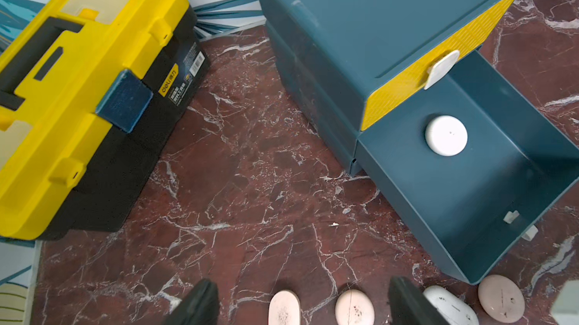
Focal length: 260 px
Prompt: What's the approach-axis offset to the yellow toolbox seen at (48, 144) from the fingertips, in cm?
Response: That'd be 19.1 cm.

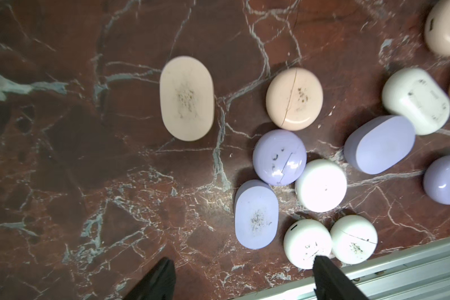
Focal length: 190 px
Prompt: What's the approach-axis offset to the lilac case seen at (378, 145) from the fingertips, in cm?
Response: That'd be 9.4 cm.

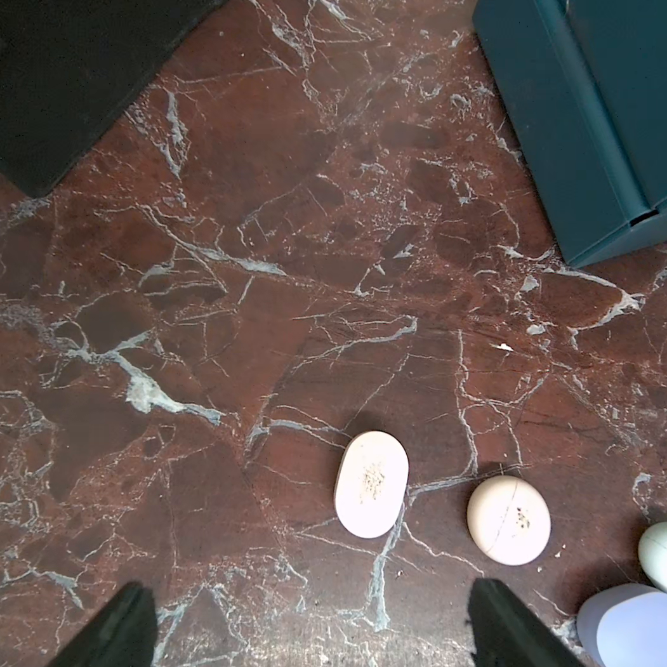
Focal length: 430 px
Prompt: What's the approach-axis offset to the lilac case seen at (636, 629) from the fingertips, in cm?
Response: That'd be 9.2 cm.

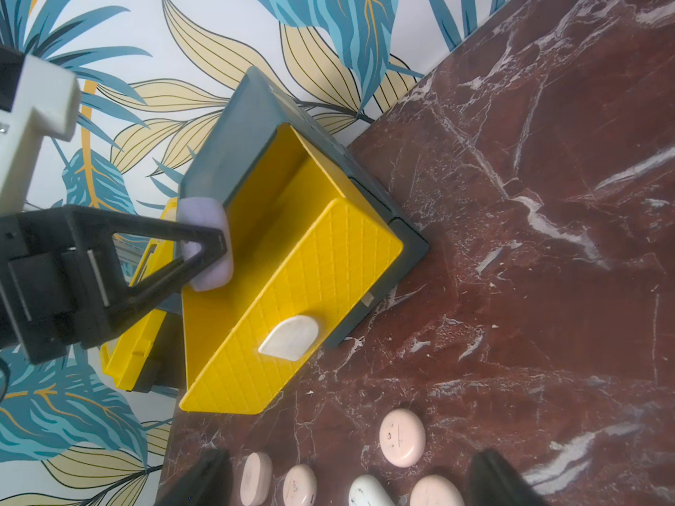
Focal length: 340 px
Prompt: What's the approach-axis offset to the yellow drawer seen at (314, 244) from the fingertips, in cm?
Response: That'd be 13.5 cm.

